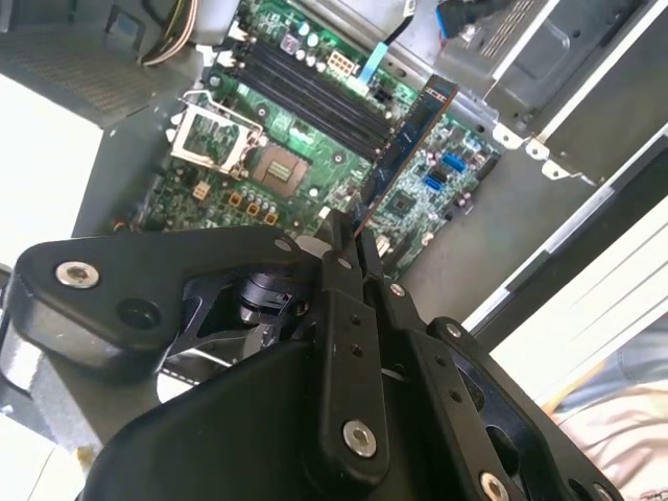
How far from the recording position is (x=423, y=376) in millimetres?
84

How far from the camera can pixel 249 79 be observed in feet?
1.067

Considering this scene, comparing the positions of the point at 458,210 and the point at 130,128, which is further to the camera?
the point at 458,210

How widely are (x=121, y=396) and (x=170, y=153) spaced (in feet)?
1.123

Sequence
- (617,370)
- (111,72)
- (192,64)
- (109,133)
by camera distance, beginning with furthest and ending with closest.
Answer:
(617,370), (192,64), (111,72), (109,133)

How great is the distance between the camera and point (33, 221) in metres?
0.239

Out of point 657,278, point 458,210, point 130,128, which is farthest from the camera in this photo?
point 657,278

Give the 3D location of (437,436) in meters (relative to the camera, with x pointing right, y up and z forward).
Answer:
(0.018, -0.033, 0.072)

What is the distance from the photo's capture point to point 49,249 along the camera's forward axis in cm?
7.0

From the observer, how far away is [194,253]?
0.299 ft

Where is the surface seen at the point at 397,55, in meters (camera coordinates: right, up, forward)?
(0.052, 0.157, 0.333)

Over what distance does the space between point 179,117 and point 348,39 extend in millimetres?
146

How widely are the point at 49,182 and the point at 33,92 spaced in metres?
0.047

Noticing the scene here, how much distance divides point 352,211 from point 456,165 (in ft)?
0.758

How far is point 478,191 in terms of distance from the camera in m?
0.369

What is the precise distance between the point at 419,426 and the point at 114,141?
231mm

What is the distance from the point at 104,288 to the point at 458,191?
13.66 inches

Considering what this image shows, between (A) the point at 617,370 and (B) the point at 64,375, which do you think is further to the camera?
(A) the point at 617,370

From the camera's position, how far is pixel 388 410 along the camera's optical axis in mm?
81

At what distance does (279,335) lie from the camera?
0.110 metres

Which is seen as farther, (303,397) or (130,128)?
(130,128)

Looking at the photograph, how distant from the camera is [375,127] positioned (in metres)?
0.343

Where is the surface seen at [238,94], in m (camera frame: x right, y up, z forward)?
(-0.078, 0.127, 0.337)
